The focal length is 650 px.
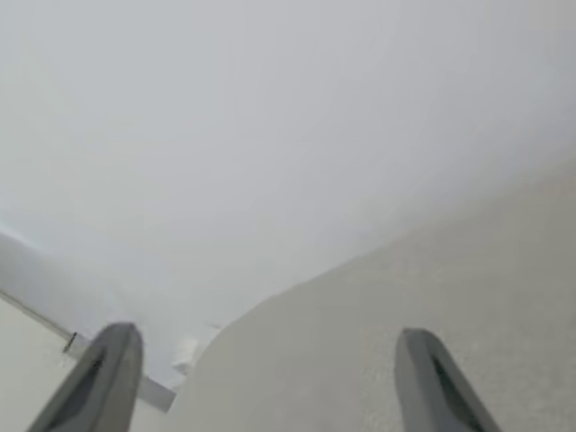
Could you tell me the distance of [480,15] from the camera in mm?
610

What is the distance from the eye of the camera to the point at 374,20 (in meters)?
0.65

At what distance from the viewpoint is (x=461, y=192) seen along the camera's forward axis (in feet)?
2.49

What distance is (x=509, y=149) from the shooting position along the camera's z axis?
69.8 cm

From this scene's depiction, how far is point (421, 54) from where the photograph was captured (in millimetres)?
659

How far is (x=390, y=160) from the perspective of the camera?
76.4cm
